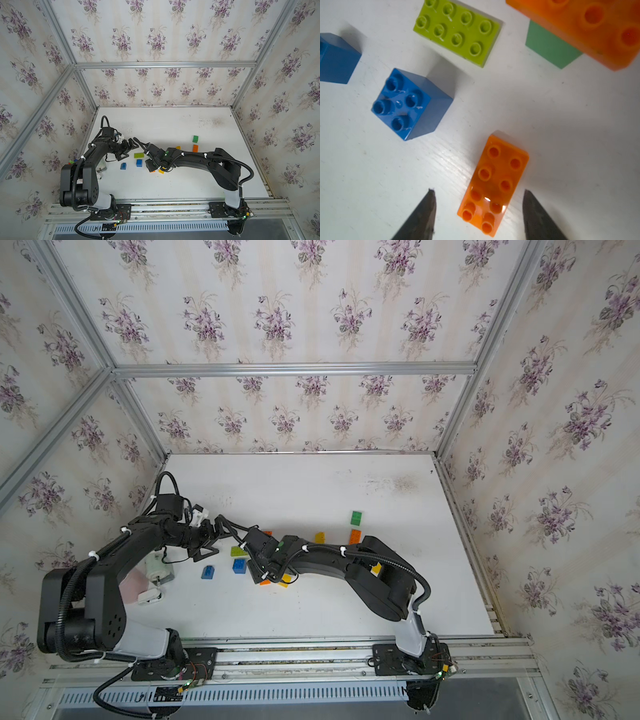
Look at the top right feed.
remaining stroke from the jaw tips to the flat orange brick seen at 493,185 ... 0.019 m
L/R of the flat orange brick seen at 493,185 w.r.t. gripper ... Right
